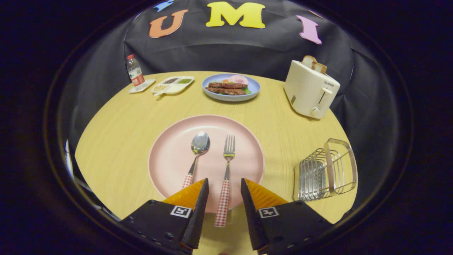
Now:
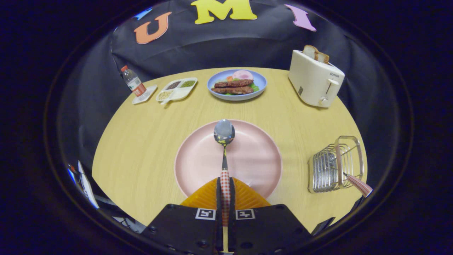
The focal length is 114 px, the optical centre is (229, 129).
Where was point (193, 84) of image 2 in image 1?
[189, 81]
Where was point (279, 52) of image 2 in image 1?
[279, 63]
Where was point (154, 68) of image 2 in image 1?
[157, 63]
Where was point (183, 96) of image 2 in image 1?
[177, 91]
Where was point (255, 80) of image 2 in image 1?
[249, 85]
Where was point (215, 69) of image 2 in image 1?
[213, 72]
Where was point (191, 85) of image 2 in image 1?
[187, 82]
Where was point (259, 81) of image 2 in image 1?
[253, 87]
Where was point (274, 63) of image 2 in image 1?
[272, 74]
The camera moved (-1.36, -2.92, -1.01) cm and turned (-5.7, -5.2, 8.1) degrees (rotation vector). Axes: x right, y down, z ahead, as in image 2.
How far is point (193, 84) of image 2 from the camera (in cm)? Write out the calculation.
Same point in image 1: (189, 81)
Lens distortion: too large to triangulate
Depth ≈ 38.5 cm
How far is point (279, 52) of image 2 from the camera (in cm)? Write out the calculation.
Same point in image 1: (279, 63)
Lens distortion: too large to triangulate
Depth ≈ 46.1 cm
